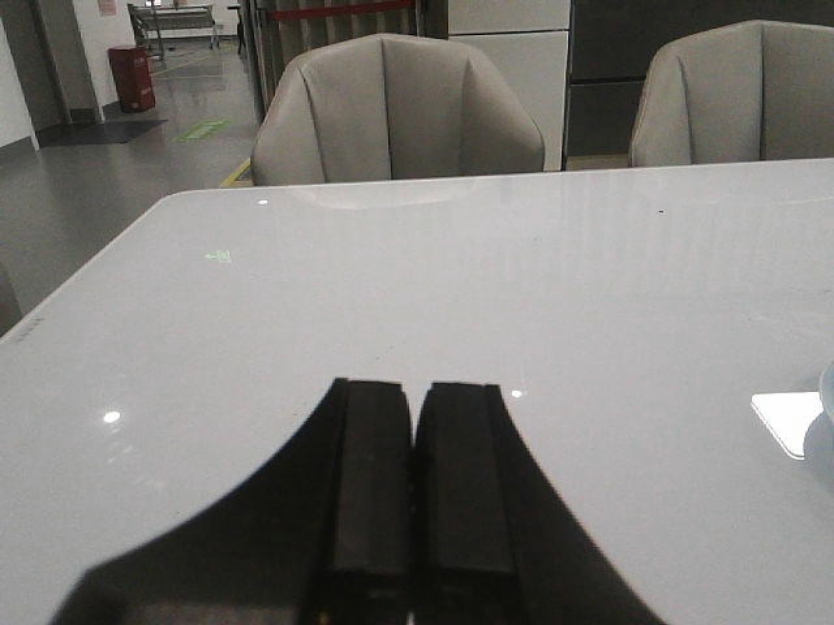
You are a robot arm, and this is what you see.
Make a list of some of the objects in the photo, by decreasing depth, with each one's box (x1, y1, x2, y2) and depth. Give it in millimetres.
1. beige chair: [252, 34, 545, 185], 1130 mm
2. beige chair: [629, 21, 834, 167], 1031 mm

